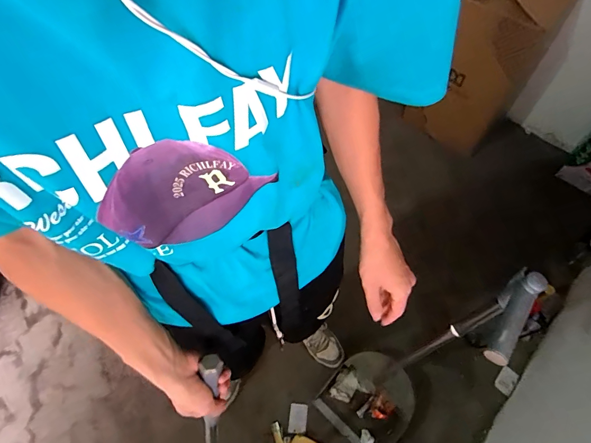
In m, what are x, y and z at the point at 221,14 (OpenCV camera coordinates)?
(-0.038, -0.108, 0.190)

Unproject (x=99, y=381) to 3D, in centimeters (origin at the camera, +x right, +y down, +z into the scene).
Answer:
(-64.7, 53.0, 121.6)

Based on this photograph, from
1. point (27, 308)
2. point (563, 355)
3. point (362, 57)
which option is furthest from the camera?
point (27, 308)

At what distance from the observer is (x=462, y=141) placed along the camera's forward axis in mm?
1478

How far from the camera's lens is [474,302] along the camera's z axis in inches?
51.59

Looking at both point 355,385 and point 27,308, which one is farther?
point 27,308

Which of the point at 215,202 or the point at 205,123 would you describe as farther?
the point at 215,202

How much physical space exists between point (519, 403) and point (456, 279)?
44.5 centimetres

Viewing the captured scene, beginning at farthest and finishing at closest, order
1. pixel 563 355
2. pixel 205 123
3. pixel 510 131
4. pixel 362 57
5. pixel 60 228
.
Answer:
1. pixel 510 131
2. pixel 563 355
3. pixel 362 57
4. pixel 60 228
5. pixel 205 123

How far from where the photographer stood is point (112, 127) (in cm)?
22.1

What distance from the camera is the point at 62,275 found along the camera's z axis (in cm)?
36.2

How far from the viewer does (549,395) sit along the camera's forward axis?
1053 mm

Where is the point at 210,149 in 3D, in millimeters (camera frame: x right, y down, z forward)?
(-59, -50, 254)

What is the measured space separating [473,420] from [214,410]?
98.3 cm

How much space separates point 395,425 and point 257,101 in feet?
3.716

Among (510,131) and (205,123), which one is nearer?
(205,123)

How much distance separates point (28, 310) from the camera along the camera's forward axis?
1305mm

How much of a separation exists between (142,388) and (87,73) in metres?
1.165

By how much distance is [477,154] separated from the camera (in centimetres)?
159.8

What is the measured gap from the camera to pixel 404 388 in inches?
41.06

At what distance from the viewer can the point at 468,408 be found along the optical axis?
3.743ft

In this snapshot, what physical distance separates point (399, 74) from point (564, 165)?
1.521m

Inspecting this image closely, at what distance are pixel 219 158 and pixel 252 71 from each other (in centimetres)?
6.6
